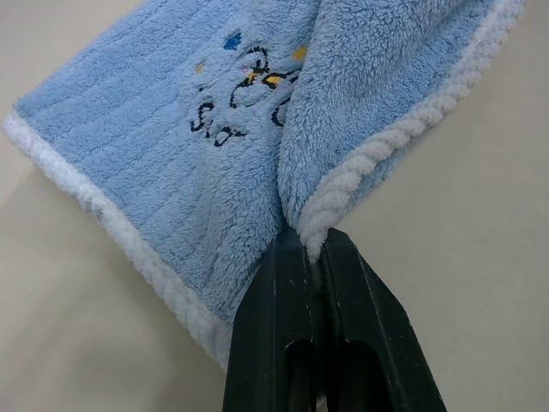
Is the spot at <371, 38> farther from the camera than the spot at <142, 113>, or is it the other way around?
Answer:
I think the spot at <142, 113>.
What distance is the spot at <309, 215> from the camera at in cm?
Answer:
Its depth is about 8.6 cm.
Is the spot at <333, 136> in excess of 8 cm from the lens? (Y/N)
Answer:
Y
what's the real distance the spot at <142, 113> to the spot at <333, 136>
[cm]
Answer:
Roughly 8.0 cm in a straight line.
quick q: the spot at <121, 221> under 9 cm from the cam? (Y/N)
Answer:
N
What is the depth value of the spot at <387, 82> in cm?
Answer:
10.6 cm, roughly.
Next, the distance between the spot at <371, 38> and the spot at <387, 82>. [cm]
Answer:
Roughly 1.5 cm in a straight line.
